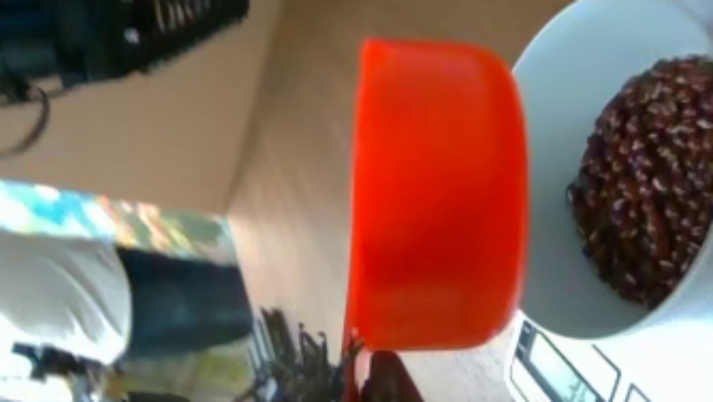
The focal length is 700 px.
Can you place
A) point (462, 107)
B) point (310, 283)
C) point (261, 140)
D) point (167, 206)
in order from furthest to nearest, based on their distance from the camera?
point (167, 206), point (261, 140), point (310, 283), point (462, 107)

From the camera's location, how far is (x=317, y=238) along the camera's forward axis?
0.700 metres

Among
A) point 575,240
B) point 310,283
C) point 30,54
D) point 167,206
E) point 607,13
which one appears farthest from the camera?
point 167,206

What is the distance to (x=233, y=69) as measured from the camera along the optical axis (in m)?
1.006

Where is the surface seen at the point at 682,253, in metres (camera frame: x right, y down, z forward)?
(0.111, 0.017, 0.238)

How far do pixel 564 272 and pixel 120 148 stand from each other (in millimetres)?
861

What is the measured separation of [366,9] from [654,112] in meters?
0.460

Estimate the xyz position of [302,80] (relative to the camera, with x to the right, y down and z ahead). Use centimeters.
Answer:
(-6.5, -14.6, 82.4)

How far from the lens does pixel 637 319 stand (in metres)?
0.246

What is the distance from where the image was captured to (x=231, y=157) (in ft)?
3.535

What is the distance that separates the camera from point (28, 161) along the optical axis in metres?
0.985

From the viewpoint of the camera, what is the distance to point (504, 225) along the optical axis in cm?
10.7

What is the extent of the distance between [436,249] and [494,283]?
11 millimetres

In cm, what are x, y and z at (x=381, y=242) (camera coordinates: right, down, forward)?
(0.4, 0.6, 10.5)

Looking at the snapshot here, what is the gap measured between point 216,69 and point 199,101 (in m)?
0.055

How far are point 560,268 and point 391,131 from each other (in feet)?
0.622

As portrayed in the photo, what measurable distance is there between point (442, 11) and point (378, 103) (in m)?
0.441

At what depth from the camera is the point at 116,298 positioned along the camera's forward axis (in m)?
1.753

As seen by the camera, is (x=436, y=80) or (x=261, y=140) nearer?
(x=436, y=80)

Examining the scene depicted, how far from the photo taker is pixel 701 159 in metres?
0.234

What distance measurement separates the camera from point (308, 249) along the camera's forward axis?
2.365 ft

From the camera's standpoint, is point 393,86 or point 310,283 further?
point 310,283

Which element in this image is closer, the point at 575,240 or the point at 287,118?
the point at 575,240
